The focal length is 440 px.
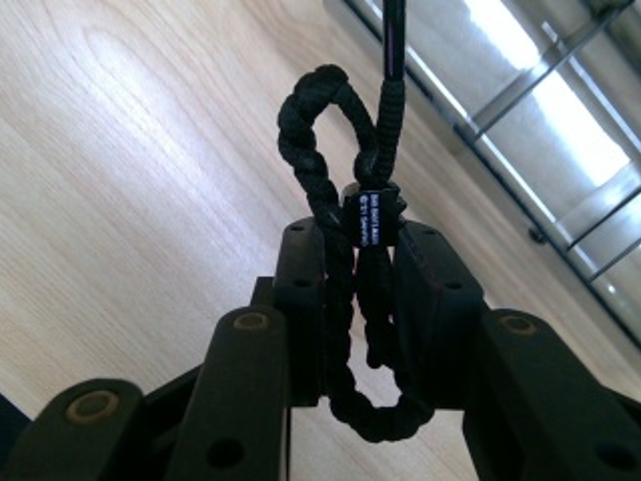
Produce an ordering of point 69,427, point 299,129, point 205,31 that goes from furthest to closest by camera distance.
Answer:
point 205,31
point 299,129
point 69,427

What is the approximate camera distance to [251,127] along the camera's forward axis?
0.157 m

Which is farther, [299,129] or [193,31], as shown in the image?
[193,31]

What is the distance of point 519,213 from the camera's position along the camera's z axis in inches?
6.25

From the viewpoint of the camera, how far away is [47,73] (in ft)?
0.513

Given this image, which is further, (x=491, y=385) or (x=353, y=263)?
(x=353, y=263)

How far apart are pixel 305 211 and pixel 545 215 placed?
0.088 metres

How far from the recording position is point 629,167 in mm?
153

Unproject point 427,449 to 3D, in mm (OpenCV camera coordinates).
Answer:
(45, 89, 183)

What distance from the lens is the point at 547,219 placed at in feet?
0.520

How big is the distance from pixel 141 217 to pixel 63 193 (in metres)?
0.031

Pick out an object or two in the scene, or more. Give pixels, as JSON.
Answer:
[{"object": "thin dark rod", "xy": [391, 39]}]

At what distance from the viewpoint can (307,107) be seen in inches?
3.23

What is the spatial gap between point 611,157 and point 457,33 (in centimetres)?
7.0

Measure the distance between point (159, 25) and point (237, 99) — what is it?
36 millimetres

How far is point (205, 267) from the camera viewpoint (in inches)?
6.68

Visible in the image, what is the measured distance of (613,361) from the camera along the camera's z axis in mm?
170

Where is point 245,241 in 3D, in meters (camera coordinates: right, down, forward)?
(-0.029, 0.000, 0.166)
